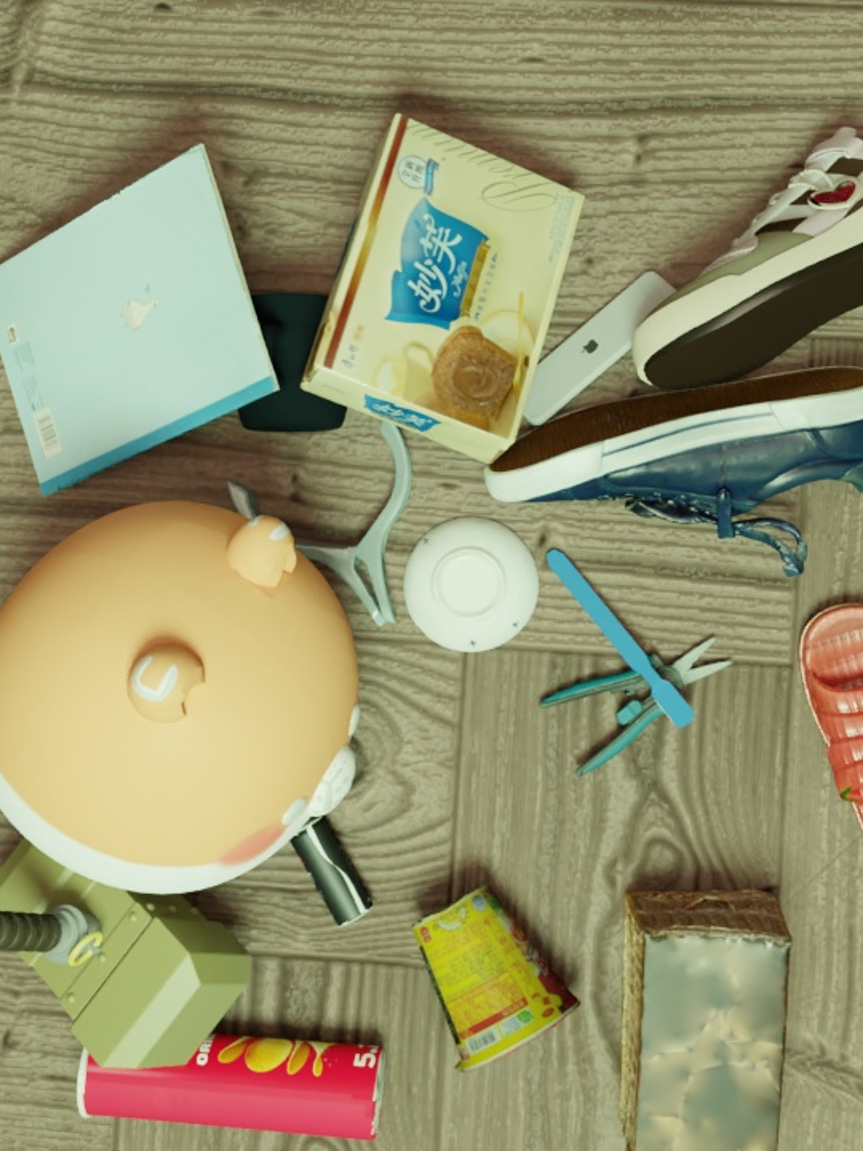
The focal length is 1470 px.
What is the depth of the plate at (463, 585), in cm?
111.6
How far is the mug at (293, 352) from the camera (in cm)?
107.4
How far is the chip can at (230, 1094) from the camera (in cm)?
110.7
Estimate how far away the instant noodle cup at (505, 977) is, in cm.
108.8
